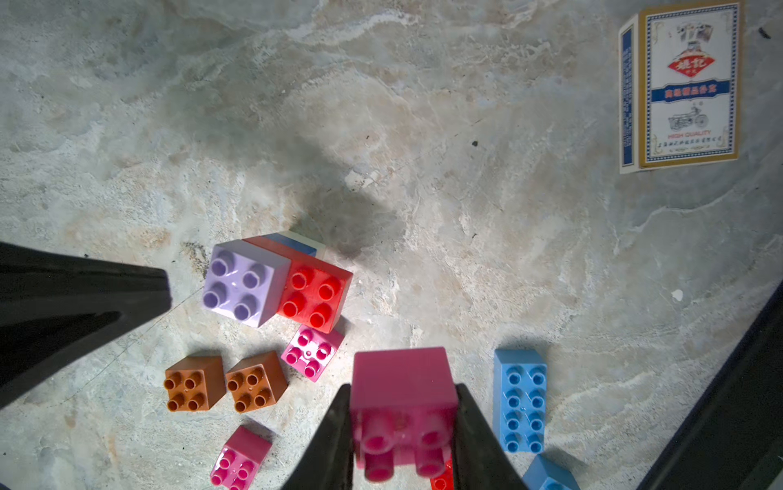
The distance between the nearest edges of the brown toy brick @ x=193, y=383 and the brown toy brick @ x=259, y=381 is 1.7 centimetres.
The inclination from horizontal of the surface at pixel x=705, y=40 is 5°.
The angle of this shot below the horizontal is 80°.
